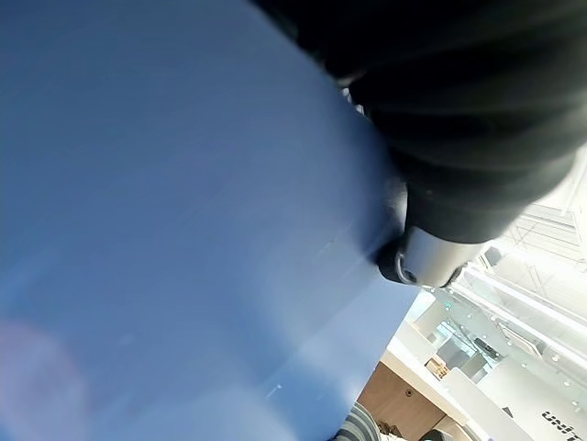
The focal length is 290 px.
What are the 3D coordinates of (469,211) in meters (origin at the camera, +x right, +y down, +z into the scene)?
(0.035, -0.005, 0.061)

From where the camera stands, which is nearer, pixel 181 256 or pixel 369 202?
pixel 181 256

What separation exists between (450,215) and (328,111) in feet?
0.124

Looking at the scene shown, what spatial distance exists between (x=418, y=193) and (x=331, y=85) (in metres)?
0.032

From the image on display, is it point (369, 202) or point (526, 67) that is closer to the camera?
point (526, 67)

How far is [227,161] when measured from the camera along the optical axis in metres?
0.067

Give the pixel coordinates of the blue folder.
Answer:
(165, 230)

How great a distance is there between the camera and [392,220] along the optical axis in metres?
0.102

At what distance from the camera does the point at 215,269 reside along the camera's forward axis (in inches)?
3.21

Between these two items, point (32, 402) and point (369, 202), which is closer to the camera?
point (32, 402)

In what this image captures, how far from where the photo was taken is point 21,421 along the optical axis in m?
0.061

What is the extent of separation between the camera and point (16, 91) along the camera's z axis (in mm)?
43

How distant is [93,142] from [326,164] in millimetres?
60

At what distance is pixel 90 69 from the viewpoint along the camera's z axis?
4.6 cm

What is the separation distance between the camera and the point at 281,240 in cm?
9.0

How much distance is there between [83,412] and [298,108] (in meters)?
0.090

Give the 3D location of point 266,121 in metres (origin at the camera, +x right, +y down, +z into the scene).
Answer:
(-0.008, -0.026, 0.065)

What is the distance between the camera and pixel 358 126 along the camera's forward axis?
80 millimetres
